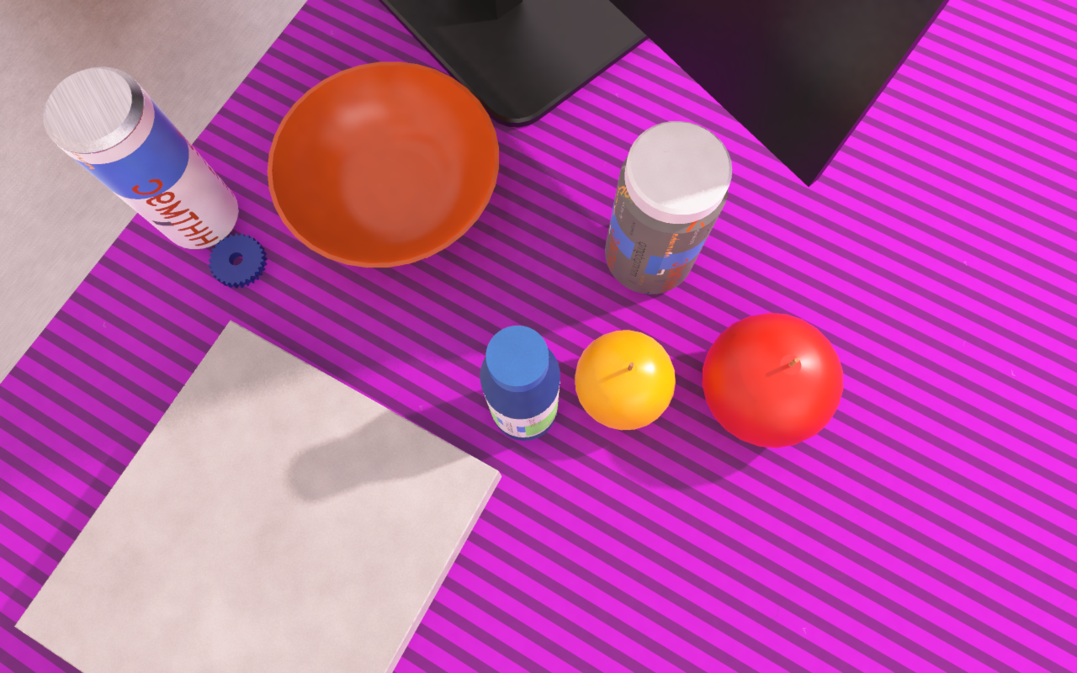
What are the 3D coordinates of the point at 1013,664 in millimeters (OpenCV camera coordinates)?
(278, 192, 424)

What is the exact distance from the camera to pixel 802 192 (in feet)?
1.68

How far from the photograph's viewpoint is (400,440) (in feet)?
1.41

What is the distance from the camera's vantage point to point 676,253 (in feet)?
1.38

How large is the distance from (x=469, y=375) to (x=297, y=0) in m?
1.37

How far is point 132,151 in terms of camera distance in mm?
391

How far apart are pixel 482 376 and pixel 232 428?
16.7 cm

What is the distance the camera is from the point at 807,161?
0.41 meters

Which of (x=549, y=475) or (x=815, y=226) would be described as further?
(x=815, y=226)

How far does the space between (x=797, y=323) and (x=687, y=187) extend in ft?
0.35

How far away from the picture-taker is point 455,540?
41.4cm

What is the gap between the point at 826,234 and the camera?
19.82 inches

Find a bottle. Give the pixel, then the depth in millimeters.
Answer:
[521, 383], 341 millimeters

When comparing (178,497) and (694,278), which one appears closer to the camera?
(178,497)

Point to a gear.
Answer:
[241,270]

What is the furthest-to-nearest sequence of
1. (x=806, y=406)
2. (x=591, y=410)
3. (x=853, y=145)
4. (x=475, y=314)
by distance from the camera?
(x=853, y=145) → (x=475, y=314) → (x=591, y=410) → (x=806, y=406)

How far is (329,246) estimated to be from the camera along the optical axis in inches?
18.69

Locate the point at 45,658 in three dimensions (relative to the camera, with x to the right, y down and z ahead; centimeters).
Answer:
(-29.3, 19.1, 42.9)

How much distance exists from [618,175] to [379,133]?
0.17m
